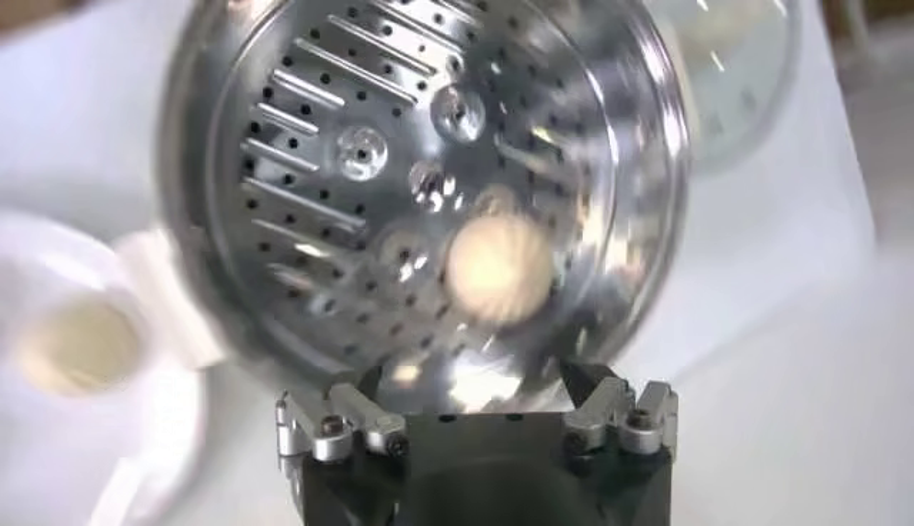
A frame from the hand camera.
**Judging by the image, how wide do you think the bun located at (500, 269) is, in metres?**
roughly 0.072 metres

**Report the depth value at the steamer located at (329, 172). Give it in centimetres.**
roughly 30.7 centimetres

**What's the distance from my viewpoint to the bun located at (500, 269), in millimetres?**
roughly 289 millimetres

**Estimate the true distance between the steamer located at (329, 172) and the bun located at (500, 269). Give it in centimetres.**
roughly 12.9 centimetres

